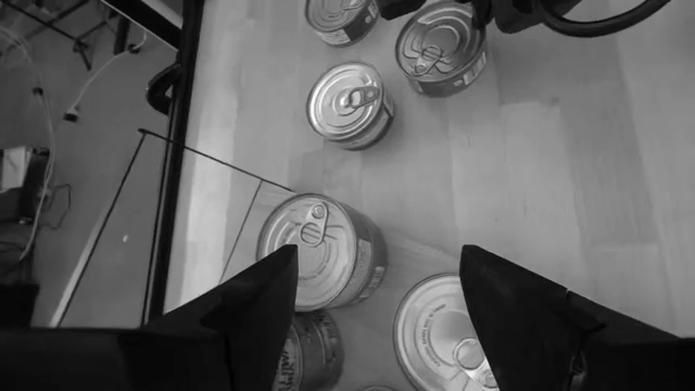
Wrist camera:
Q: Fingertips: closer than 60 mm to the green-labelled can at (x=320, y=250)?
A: nope
